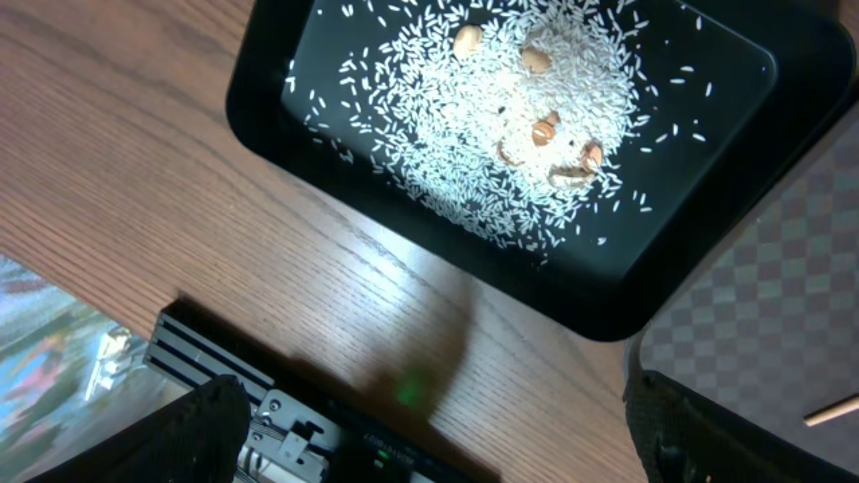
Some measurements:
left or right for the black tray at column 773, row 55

right

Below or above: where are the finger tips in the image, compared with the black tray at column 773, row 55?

below

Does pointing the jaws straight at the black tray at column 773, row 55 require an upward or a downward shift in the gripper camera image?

up

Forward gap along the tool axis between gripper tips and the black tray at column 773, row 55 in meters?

roughly 0.171 m

